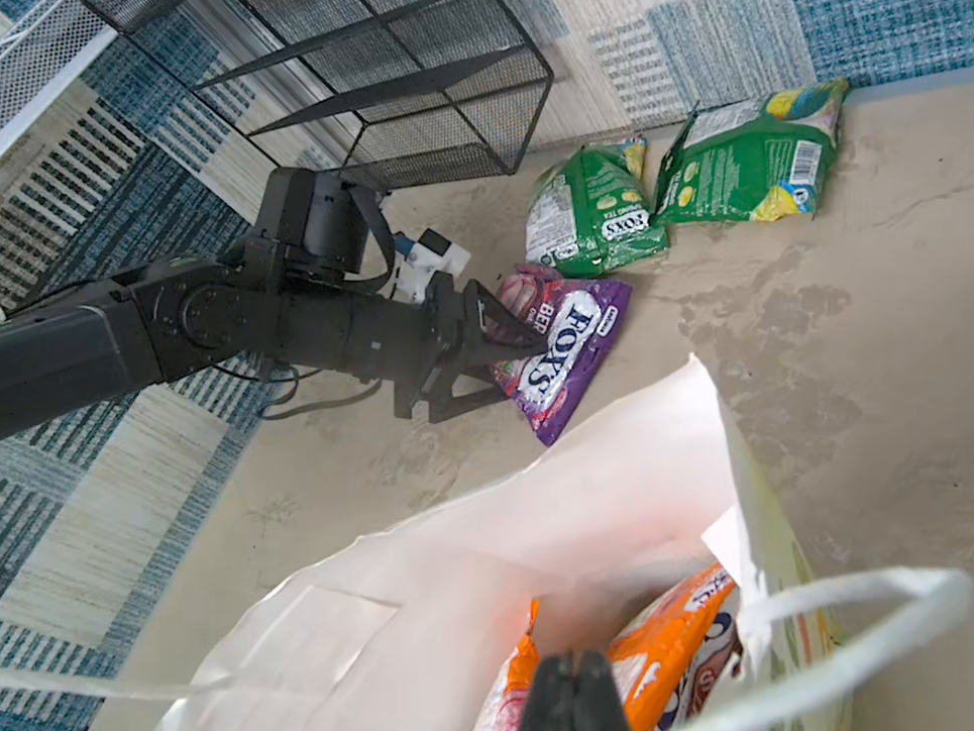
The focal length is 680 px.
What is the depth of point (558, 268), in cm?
62.2
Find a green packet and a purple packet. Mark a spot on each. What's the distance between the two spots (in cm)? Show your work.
Green packet: at (752, 157), depth ~ 54.7 cm
Purple packet: at (570, 308), depth ~ 56.9 cm
Offset across the image ~ 18.5 cm
Depth offset = 56.9 - 54.7 = 2.2 cm
Straight-line distance = sqrt(offset across the image**2 + depth offset**2) = sqrt(18.5**2 + 2.2**2) = 18.6 cm
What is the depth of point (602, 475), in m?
0.231
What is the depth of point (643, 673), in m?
0.224
